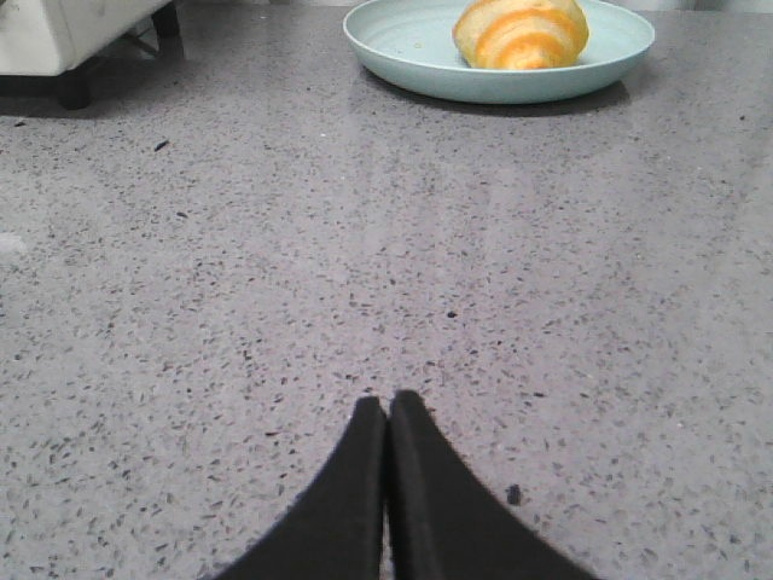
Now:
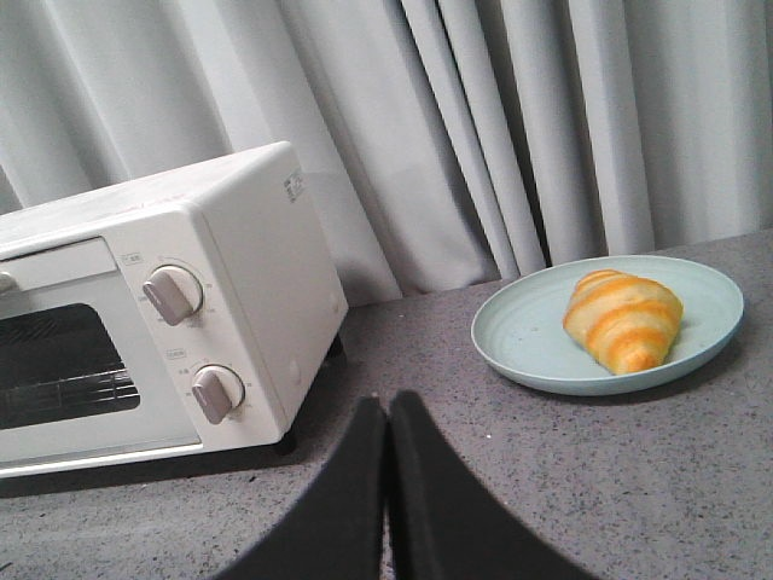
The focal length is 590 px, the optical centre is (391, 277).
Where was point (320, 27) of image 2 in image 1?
out of view
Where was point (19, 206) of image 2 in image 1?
out of view
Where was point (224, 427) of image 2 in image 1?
out of view
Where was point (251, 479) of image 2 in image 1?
[18, 124]
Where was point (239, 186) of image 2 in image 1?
out of view
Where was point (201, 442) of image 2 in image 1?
out of view
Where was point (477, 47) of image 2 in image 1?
out of view
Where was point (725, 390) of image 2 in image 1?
[611, 117]
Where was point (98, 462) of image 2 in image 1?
out of view
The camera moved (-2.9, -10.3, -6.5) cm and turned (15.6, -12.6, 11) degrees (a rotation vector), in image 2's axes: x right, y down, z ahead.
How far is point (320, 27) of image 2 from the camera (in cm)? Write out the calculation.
Same point in image 1: out of view, so can't triangulate
Depth by eye ≈ 61.1 cm
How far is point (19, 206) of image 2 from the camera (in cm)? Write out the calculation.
Same point in image 1: out of view, so can't triangulate
Depth by eye ≈ 71.1 cm
